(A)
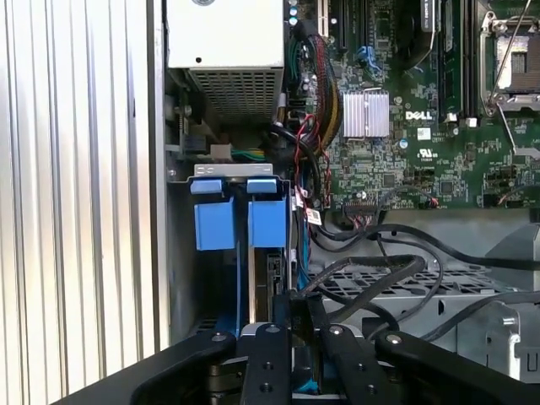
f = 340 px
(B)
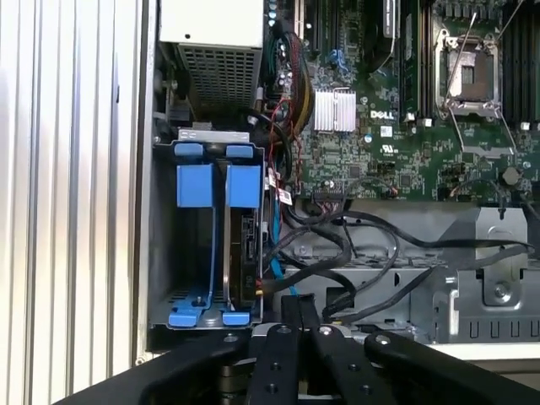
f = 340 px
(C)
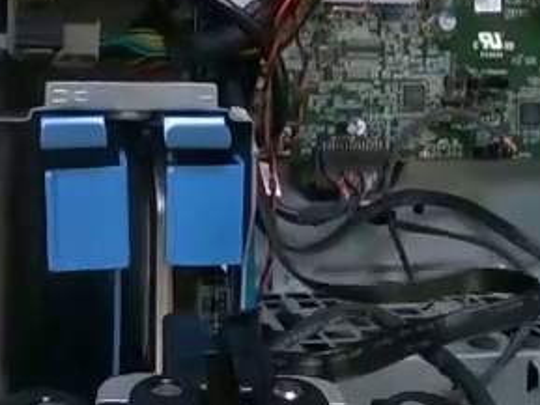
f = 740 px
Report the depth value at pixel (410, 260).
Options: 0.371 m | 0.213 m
0.371 m
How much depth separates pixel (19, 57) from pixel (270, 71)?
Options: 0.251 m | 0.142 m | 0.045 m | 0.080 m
0.080 m
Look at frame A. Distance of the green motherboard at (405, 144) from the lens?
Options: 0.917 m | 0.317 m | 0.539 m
0.317 m
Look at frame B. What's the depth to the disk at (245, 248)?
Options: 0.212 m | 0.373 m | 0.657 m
0.212 m
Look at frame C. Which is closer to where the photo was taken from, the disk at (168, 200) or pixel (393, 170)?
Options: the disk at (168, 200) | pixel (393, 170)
the disk at (168, 200)
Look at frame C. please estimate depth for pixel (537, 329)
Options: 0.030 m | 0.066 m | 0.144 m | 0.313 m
0.313 m
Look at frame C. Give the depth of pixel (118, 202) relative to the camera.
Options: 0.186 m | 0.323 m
0.186 m
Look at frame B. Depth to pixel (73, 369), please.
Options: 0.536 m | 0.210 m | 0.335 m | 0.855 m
0.335 m
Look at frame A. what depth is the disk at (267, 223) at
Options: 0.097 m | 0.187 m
0.187 m
